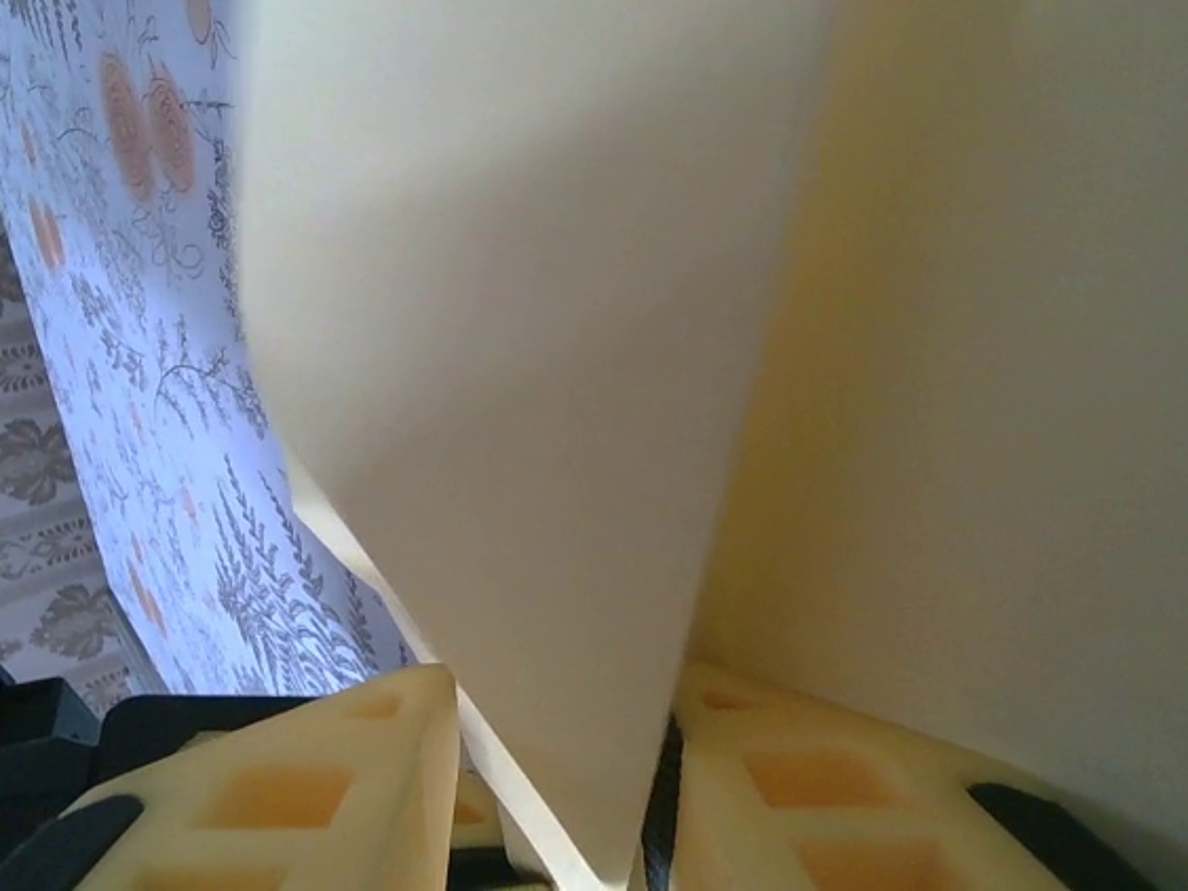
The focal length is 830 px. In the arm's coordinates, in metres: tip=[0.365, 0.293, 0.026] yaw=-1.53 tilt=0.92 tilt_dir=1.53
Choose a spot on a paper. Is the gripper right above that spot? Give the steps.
Paper: pixel (534, 300)
Going straight down, the gripper lands at: (550, 697)
Gap right in the picture: about -0.015 m
Gap up in the picture: about 0.042 m
Picture right, in the arm's axes = (cos(yaw), sin(yaw)) = (cos(-1.53), sin(-1.53)) = (0.041, -0.999)
Picture up, in the arm's axes = (-sin(yaw), cos(yaw)) = (0.999, 0.041)
Move = gap right * picture right + gap up * picture up = -0.015 * (0.041, -0.999) + 0.042 * (0.999, 0.041) = (0.041, 0.017) m
Goal = tip + move = (0.365, 0.293) + (0.041, 0.017) = (0.406, 0.310) m
Length of the move = sqrt(0.041^2 + 0.017^2) = 0.044 m
Lined up (within 0.02 m)? 0.044 >= 0.02, so no
